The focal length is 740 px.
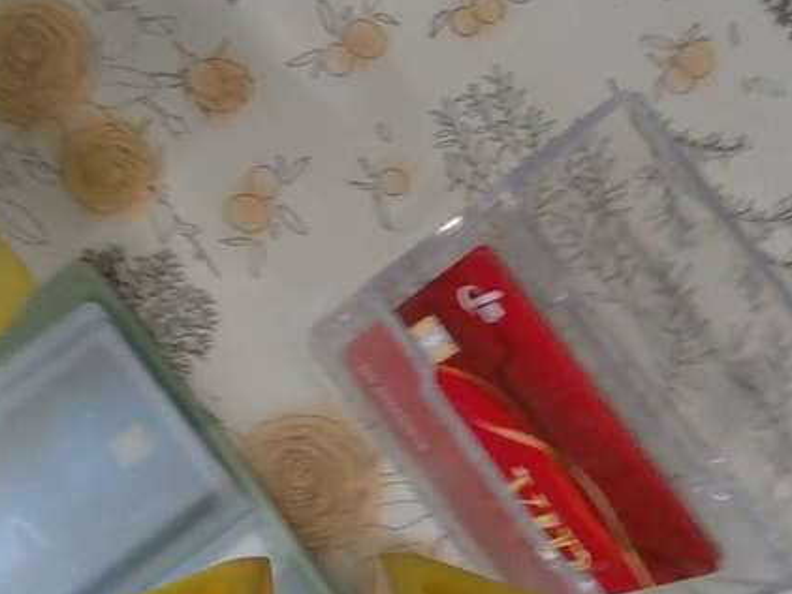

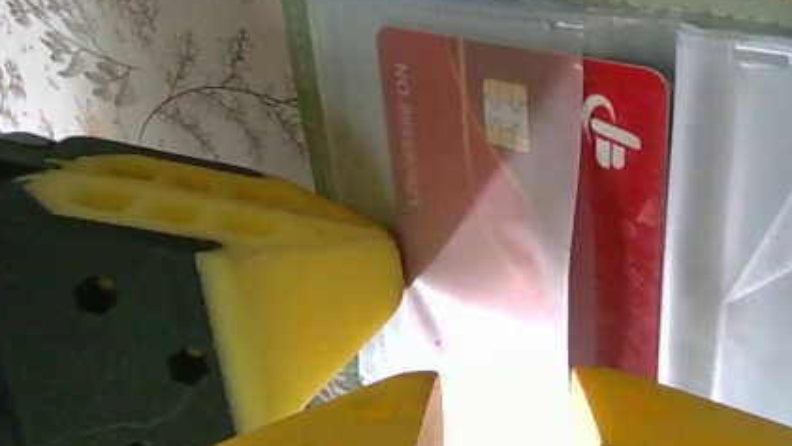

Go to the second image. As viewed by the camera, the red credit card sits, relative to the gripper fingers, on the right.
